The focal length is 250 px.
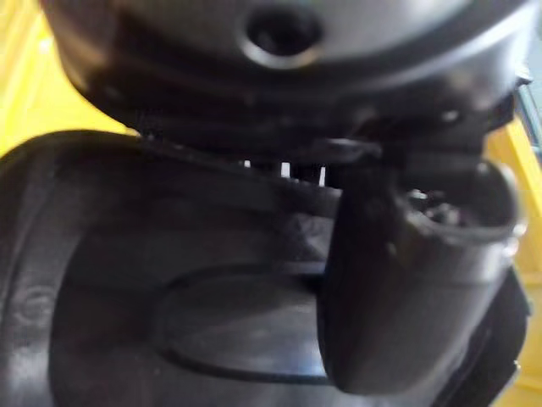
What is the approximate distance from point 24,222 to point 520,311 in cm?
21.1

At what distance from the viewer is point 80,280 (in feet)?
0.278

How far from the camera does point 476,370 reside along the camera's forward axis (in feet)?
0.438

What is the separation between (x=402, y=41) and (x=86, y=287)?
0.111m

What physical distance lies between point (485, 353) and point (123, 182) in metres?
0.184

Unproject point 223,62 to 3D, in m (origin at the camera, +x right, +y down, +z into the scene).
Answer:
(-0.011, -0.028, 0.046)

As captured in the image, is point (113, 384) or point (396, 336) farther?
point (113, 384)

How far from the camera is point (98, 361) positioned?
88mm

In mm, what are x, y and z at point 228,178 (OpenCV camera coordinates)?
(-18, -13, 83)

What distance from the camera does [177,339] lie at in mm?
95

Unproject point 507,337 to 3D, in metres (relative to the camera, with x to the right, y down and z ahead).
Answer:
(0.117, 0.062, 0.130)

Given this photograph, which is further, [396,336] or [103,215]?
[103,215]

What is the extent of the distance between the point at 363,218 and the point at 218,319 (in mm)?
69

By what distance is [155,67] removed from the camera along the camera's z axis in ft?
0.155

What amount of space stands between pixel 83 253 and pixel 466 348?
0.174m

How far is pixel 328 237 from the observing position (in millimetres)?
93

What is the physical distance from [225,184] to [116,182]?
0.034m

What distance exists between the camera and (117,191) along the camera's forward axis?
83mm

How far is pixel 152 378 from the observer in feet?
0.309

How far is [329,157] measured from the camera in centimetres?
6.4

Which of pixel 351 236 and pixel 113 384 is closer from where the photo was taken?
pixel 351 236
